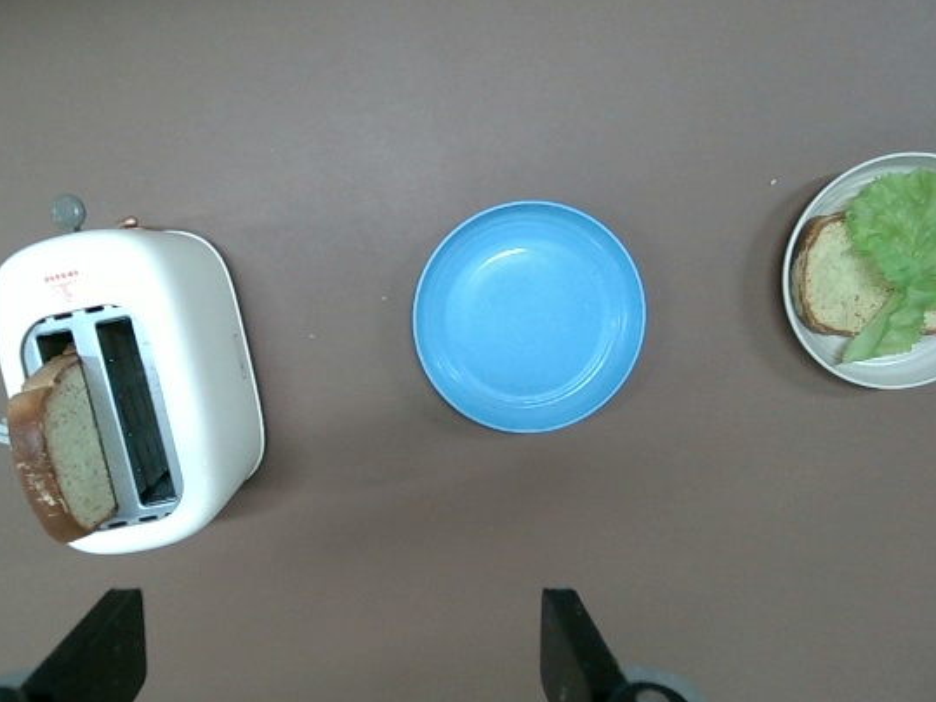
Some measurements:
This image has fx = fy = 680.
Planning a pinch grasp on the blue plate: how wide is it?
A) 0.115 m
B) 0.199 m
B)
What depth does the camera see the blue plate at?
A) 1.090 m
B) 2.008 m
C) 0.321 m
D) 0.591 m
D)
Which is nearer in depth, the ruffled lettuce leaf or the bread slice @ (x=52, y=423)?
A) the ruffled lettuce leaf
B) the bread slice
B)
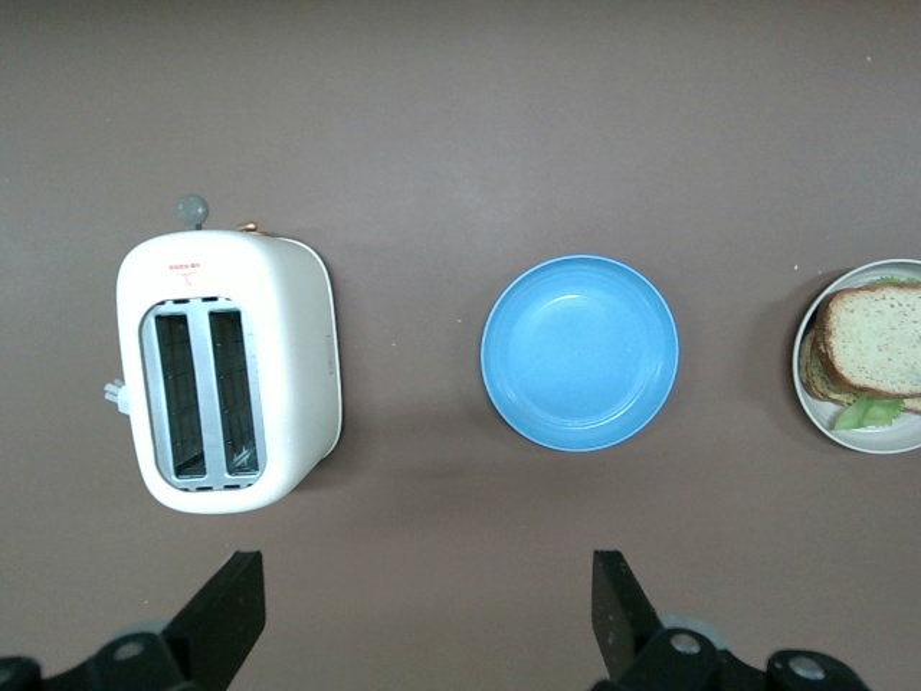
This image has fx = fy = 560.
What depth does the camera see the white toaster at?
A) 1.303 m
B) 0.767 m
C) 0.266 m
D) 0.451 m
D)
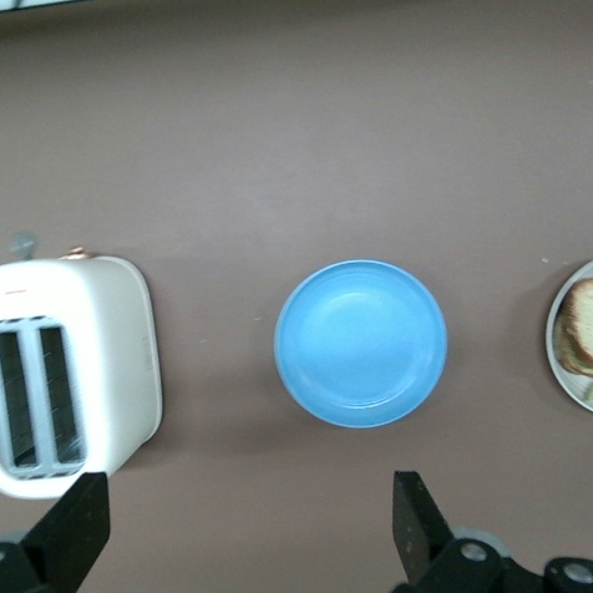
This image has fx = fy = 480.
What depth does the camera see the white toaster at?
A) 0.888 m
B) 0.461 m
B)
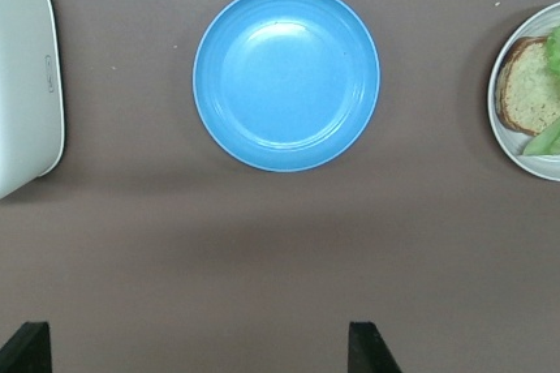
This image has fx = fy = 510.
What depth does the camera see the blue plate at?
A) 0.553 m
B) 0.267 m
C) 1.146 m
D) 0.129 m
A)
